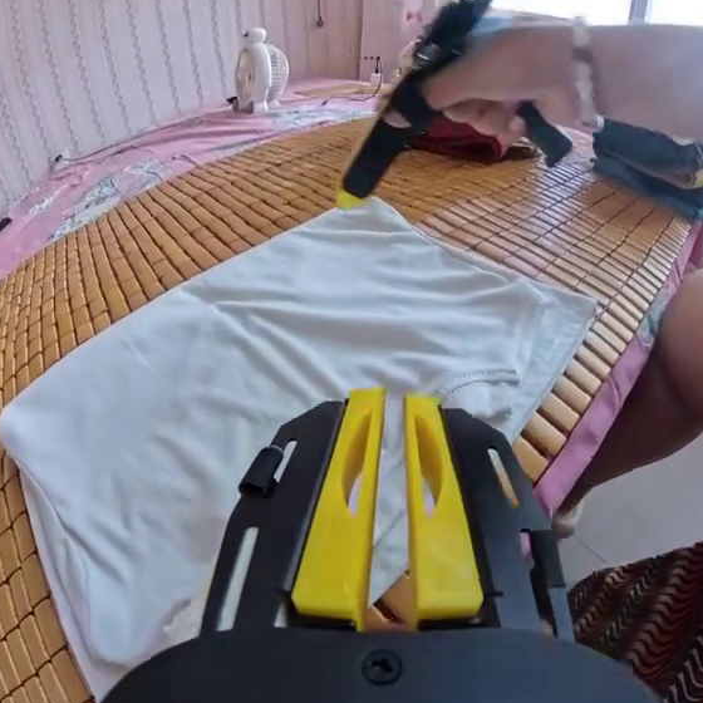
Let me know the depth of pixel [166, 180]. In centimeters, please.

The depth is 74.7cm.

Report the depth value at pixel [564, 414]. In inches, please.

I'd estimate 9.9in.

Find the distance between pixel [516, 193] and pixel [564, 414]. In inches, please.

approx 17.8in

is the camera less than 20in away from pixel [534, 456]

Yes

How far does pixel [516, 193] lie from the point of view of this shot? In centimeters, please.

Depth: 54.2cm.

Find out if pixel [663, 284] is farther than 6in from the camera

Yes

